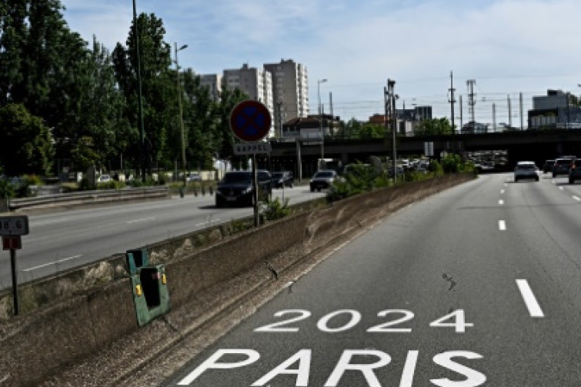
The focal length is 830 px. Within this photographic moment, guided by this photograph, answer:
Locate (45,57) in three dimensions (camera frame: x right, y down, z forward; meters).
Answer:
(-18.06, -10.12, 63.61)

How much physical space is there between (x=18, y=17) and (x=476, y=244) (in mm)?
53588

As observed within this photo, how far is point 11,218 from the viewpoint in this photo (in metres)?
7.82

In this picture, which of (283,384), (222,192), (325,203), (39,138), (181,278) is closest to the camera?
(283,384)

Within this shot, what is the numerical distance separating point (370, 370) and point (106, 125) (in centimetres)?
6395

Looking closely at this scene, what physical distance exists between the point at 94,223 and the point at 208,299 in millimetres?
20549

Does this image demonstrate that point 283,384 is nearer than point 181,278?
Yes

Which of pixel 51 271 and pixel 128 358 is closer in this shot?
pixel 128 358

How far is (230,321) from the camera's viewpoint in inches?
385

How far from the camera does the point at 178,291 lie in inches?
354

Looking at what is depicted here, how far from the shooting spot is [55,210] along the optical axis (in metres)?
39.9

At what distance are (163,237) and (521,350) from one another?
1500cm

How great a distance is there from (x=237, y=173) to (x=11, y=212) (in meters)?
9.75

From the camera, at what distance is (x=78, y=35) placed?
215 ft

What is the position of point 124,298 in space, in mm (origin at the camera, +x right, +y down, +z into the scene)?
(-1462, 932, 7648)

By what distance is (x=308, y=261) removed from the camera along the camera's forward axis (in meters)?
15.4

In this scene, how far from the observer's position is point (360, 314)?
9862mm

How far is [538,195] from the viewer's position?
38471mm

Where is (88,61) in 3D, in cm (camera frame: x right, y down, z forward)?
(-1597, -1059, 6815)

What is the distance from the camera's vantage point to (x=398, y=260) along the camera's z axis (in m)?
15.2

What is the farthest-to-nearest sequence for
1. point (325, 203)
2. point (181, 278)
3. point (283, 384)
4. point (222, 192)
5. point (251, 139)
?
point (222, 192) > point (325, 203) > point (251, 139) > point (181, 278) > point (283, 384)

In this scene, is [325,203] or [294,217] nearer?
[294,217]

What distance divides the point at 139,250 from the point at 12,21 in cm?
5939
